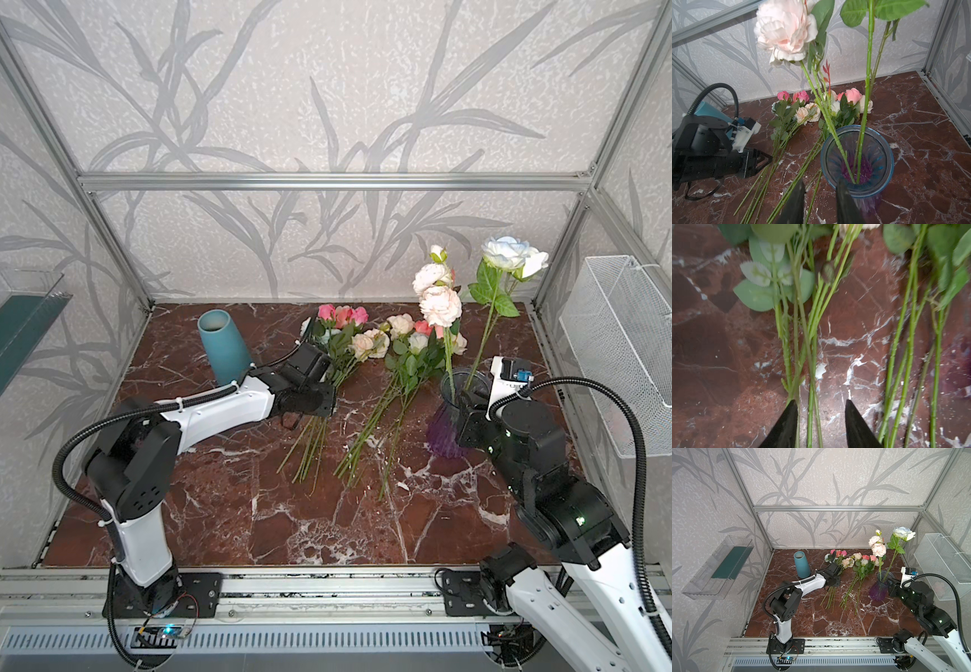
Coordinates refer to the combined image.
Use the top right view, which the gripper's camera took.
Distance from the claw tips to the vase @ (890,161) is estimated at 12.1 centimeters.
